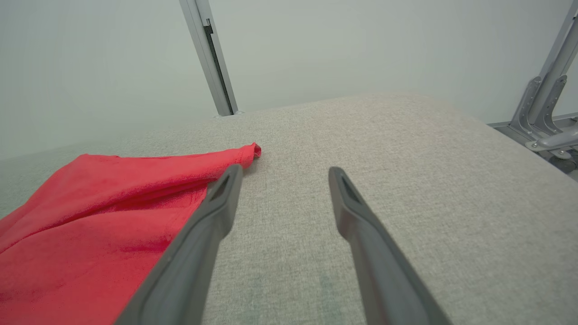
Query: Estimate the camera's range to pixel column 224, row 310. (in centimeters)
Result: 14.4 cm
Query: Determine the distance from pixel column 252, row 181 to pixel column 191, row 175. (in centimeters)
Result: 6.1 cm
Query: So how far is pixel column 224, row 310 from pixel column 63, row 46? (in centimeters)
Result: 78.9 cm
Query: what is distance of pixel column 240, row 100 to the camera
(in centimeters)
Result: 67.7 cm
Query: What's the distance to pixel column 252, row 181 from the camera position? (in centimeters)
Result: 23.4 cm
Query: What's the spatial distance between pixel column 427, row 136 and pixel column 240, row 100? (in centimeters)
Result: 54.2 cm
